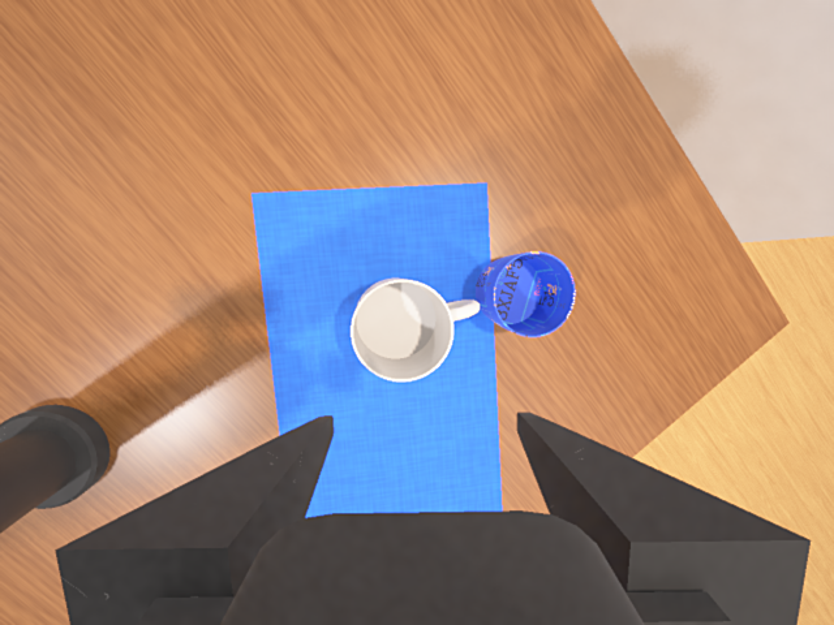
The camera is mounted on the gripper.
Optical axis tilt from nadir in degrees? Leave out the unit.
10
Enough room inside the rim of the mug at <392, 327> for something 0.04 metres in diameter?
Yes
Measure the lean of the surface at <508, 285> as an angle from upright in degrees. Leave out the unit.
90
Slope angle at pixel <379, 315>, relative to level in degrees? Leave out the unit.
0
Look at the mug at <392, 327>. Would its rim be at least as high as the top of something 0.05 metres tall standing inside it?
Yes
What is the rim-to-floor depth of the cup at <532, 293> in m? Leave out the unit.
0.06
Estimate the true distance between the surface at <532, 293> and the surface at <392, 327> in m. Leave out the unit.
0.14
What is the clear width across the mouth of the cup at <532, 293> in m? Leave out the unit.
0.07
